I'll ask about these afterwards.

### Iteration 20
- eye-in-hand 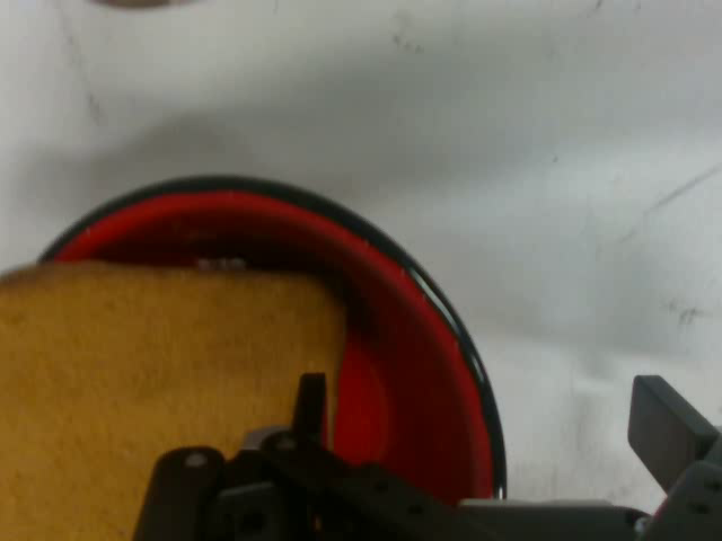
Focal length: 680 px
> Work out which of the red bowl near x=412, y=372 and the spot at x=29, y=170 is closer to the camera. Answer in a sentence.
Of the red bowl near x=412, y=372 and the spot at x=29, y=170, nearest the camera position is the red bowl near x=412, y=372.

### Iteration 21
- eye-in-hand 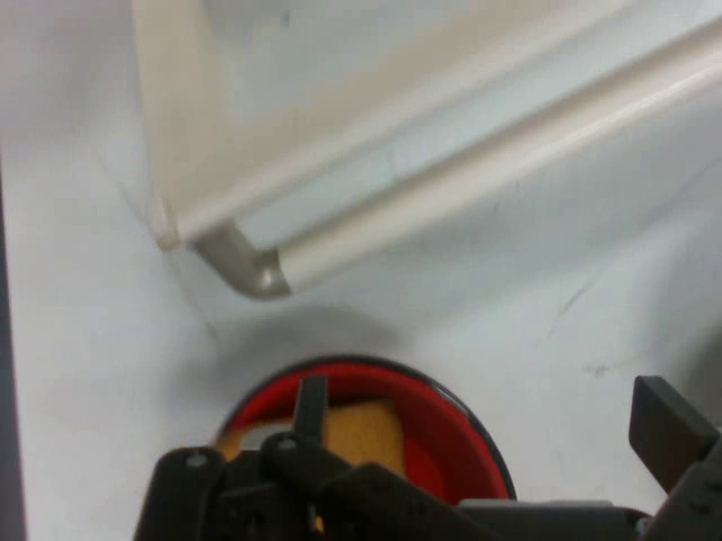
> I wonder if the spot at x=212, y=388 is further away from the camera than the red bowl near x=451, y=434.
yes
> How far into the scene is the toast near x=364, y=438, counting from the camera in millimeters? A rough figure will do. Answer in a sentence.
The toast near x=364, y=438 lies at roughly 349 millimeters from the camera.
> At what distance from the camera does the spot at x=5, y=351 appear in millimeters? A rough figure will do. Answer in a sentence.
The camera is separated from the spot at x=5, y=351 by 447 millimeters.

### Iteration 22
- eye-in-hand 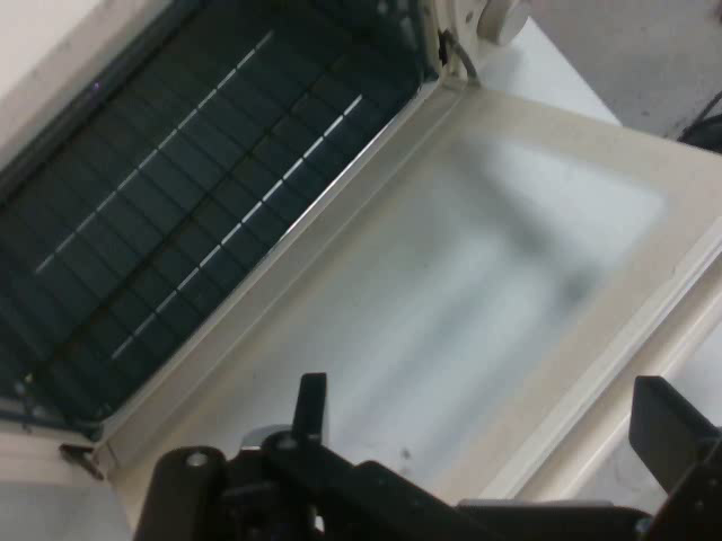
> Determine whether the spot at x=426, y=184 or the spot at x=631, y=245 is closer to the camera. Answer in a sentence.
Of the spot at x=631, y=245 and the spot at x=426, y=184, the one nearer the lens is the spot at x=631, y=245.
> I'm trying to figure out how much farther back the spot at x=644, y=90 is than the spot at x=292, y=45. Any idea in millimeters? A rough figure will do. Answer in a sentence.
The front-to-back separation from the spot at x=292, y=45 back to the spot at x=644, y=90 is 816 millimeters.
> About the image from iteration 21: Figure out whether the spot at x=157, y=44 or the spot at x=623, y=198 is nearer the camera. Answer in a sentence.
Looking at the spot at x=623, y=198 and the spot at x=157, y=44, the camera sits closer to the spot at x=157, y=44.
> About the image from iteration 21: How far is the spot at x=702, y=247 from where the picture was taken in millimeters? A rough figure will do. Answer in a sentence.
The camera is separated from the spot at x=702, y=247 by 351 millimeters.
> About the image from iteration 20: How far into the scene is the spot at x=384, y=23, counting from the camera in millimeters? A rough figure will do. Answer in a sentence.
In camera coordinates, the spot at x=384, y=23 has a depth of 241 millimeters.
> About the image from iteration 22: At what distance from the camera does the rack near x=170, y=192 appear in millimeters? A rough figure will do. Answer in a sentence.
The rack near x=170, y=192 has a depth from the camera of 579 millimeters.
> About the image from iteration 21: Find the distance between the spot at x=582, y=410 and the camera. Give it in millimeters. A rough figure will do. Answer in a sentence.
The range from the camera to the spot at x=582, y=410 is 362 millimeters.
